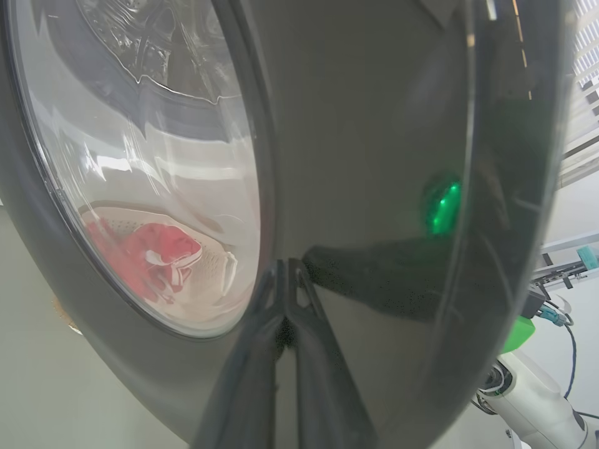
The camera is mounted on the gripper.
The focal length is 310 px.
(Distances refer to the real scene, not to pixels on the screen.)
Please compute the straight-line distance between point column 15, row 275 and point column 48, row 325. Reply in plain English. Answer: Estimated: 4.5 in.
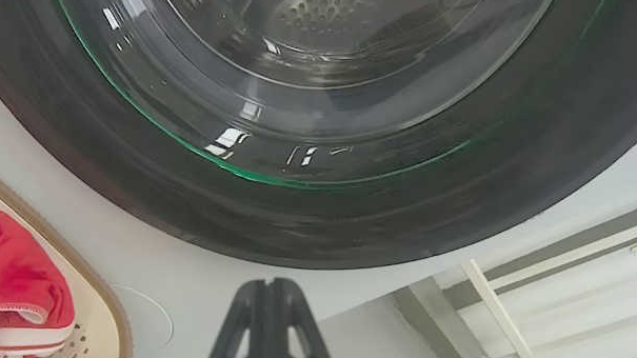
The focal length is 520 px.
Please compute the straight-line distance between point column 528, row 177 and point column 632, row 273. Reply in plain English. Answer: Estimated: 56.7 in.
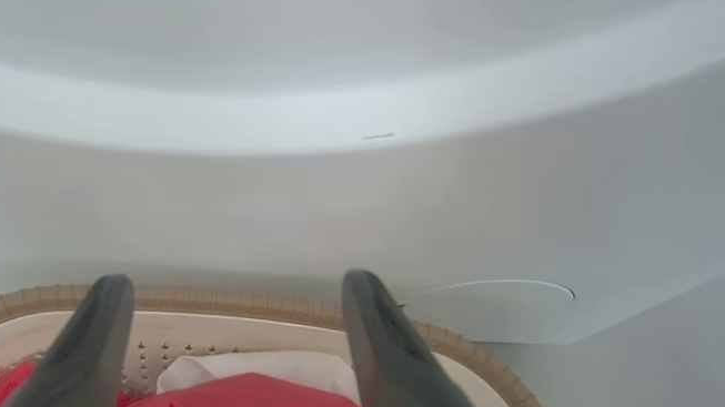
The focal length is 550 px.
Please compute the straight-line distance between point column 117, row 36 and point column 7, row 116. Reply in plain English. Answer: Estimated: 1.9 in.
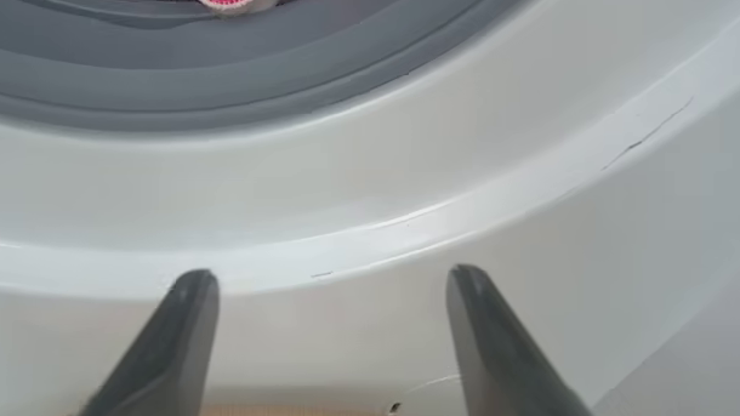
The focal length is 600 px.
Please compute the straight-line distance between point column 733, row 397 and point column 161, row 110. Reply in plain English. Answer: Estimated: 22.3 in.
